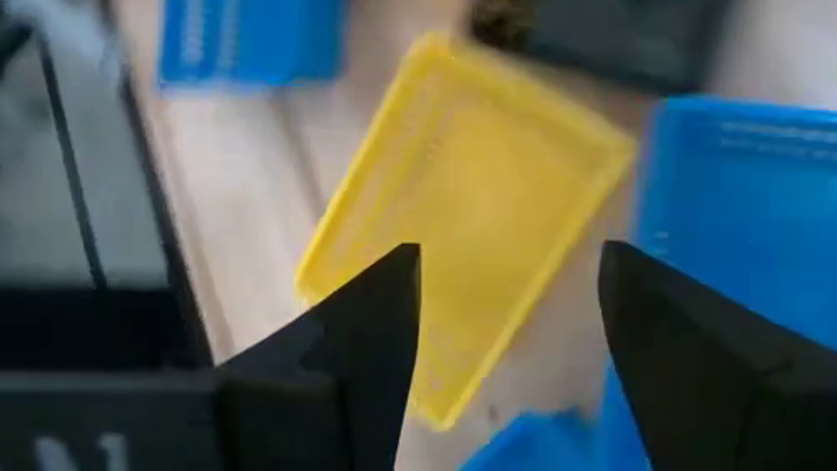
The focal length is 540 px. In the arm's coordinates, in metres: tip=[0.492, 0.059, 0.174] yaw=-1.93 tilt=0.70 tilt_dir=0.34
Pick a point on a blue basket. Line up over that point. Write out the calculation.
Blue basket: at (251, 9)
Spot straight below the gripper: (650, 261)
Gap right in the picture ~ -0.262 m
Gap up in the picture ~ 0.179 m
Picture right, in the arm's axes = (cos(yaw), sin(yaw)) = (cos(-1.93), sin(-1.93)) = (-0.352, -0.936)
Picture up, in the arm's axes = (-sin(yaw), cos(yaw)) = (0.936, -0.352)
Move = gap right * picture right + gap up * picture up = -0.262 * (-0.352, -0.936) + 0.179 * (0.936, -0.352) = (0.260, 0.182) m
Target = tip + move = (0.492, 0.059) + (0.260, 0.182) = (0.752, 0.241) m
Distance to move = sqrt(0.260**2 + 0.182**2) = 0.317 m
Lined up before the move (within 0.02 m)? 0.317 >= 0.02, so no
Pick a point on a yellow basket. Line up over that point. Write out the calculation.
Yellow basket: at (490, 167)
Spot straight below the gripper: (650, 261)
Gap right in the picture ~ -0.081 m
Gap up in the picture ~ 0.051 m
Picture right, in the arm's axes = (cos(yaw), sin(yaw)) = (cos(-1.93), sin(-1.93)) = (-0.352, -0.936)
Picture up, in the arm's axes = (-sin(yaw), cos(yaw)) = (0.936, -0.352)
Move = gap right * picture right + gap up * picture up = -0.081 * (-0.352, -0.936) + 0.051 * (0.936, -0.352) = (0.076, 0.058) m
Target = tip + move = (0.492, 0.059) + (0.076, 0.058) = (0.568, 0.117) m
Distance to move = sqrt(0.076**2 + 0.058**2) = 0.096 m
Lined up before the move (within 0.02 m)? 0.096 >= 0.02, so no
